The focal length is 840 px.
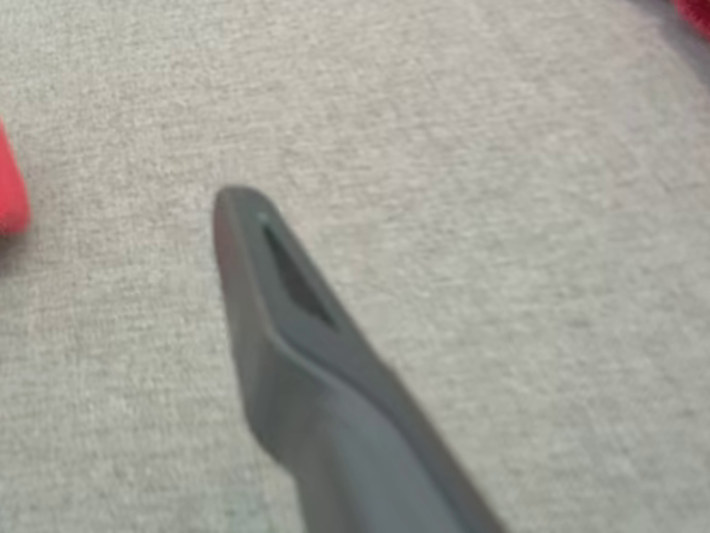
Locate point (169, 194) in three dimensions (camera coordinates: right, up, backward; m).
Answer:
(-0.041, 0.016, -0.191)

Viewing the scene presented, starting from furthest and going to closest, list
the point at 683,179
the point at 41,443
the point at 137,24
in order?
the point at 137,24 → the point at 683,179 → the point at 41,443

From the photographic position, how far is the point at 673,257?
183 millimetres

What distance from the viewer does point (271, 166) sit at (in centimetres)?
19.7

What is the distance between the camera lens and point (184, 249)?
0.590ft

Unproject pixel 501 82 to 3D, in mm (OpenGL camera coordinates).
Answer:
(34, 44, -218)

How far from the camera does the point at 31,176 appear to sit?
0.639 ft

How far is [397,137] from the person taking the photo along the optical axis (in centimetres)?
20.4

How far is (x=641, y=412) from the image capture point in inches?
6.33

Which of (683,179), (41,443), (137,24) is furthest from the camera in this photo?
(137,24)

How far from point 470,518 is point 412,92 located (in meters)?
0.154

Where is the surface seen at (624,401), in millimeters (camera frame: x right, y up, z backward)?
(42, -21, -162)

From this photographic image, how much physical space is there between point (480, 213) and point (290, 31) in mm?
82

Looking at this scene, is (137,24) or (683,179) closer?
(683,179)

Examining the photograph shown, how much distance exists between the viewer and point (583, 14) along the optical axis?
0.778 ft

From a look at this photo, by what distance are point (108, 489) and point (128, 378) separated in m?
0.022

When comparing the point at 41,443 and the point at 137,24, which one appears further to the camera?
the point at 137,24

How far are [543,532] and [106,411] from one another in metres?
0.072

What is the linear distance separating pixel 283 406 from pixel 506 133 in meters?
0.132

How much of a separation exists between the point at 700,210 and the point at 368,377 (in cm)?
12.5

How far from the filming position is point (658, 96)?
214mm

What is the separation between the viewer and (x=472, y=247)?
183 millimetres
